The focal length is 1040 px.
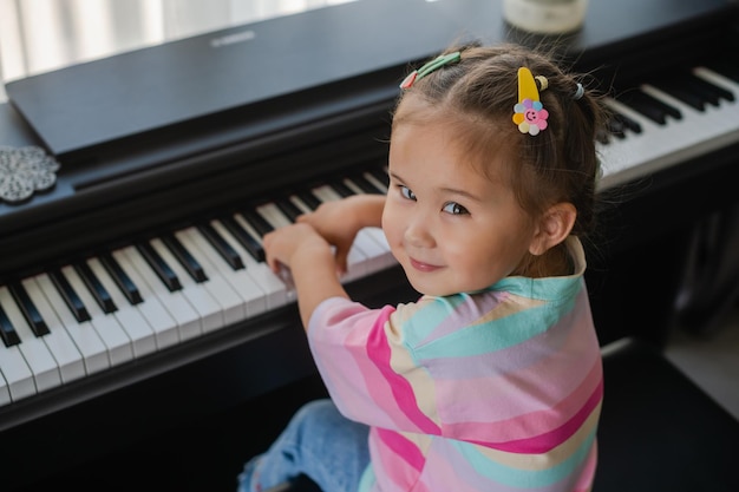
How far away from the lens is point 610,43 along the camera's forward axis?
1.85 m

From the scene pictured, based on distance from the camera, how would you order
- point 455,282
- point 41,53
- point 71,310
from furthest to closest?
1. point 41,53
2. point 71,310
3. point 455,282

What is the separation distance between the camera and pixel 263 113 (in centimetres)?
160

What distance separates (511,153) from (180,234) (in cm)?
66

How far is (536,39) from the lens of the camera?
1840 mm

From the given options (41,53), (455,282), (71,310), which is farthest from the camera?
(41,53)

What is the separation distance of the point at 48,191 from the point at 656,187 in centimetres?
98

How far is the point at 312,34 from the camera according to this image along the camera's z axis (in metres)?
1.79

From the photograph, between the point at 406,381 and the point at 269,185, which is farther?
the point at 269,185

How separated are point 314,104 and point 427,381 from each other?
646 mm

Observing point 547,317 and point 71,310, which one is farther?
point 71,310

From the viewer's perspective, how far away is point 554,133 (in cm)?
105

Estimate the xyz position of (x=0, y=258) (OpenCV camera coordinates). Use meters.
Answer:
(-0.50, 0.02, 1.41)

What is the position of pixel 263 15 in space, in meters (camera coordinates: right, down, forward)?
(-0.20, -0.45, 2.02)

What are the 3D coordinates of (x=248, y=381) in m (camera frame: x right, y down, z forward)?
(-0.17, 0.19, 1.46)

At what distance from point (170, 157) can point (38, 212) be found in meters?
0.20

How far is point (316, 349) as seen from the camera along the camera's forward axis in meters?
1.25

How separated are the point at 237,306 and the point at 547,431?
1.55 feet

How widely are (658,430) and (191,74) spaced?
894 mm

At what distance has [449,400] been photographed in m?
1.10

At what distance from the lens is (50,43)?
1762 millimetres

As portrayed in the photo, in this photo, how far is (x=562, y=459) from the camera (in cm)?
116

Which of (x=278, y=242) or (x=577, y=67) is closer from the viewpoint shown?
(x=278, y=242)
